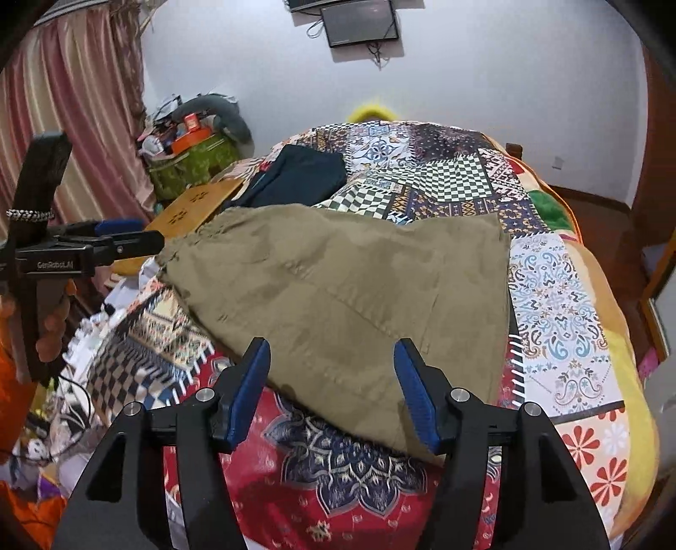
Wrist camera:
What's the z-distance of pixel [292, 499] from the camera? Pixel [292, 499] sits about 10.7 centimetres away.
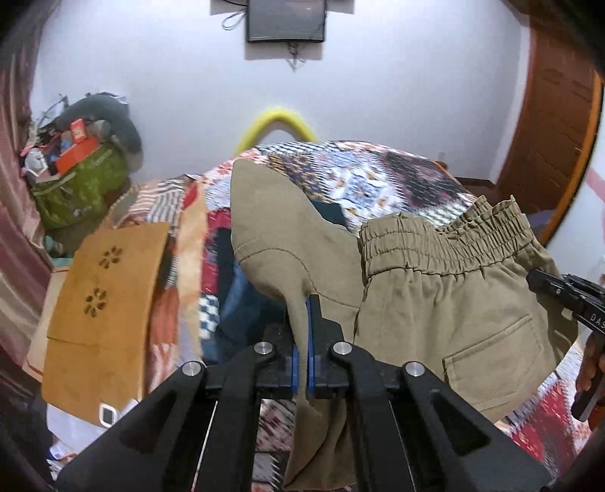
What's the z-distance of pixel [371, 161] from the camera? Pixel [371, 161] sits about 62.9 centimetres away.
